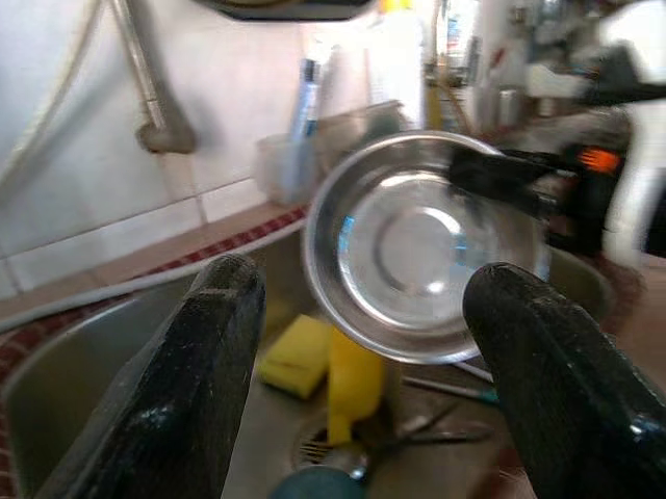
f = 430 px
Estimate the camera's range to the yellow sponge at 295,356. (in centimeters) Somewhere near 46.3 cm.
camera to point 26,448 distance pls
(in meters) 0.255 m.
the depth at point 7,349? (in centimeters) Approximately 31.3 cm.
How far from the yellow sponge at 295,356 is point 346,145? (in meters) Best guess: 0.252 m.
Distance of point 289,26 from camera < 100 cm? yes
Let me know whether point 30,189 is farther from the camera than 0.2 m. yes
